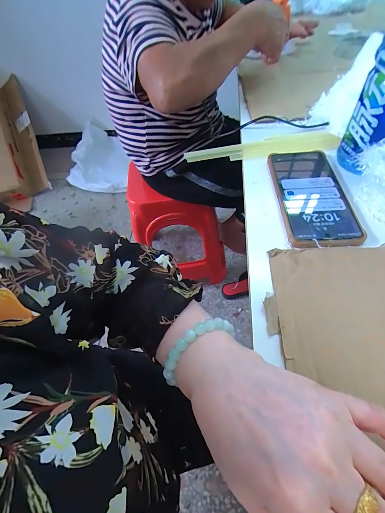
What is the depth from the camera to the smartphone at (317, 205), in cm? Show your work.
Edge pixels: (305, 152), (330, 246)
True span across the view ~ 12.4 cm
Span in the image = sqrt((330 - 305)**2 + (246 - 152)**2) = 97 px
Focal length ~ 250 px
Depth = focal length * true span / span in the image = 250 * 12.4 / 97 = 32.0 cm
